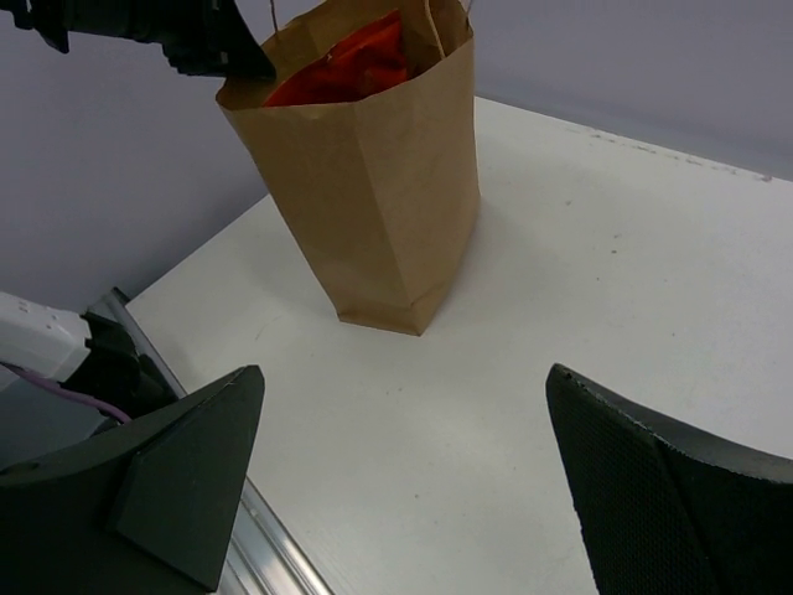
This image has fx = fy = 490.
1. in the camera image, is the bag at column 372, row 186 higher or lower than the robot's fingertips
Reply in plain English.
The bag at column 372, row 186 is higher in the camera image.
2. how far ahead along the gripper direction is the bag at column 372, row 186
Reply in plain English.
Projected onto the approach axis, the distance from the fingertips to the bag comes to 27.2 centimeters.
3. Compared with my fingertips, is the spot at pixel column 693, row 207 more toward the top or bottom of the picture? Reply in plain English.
The spot at pixel column 693, row 207 is closer to the top edge than the fingertips.
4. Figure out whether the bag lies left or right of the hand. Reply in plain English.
In the photo, the bag is found to the left of the gripper.
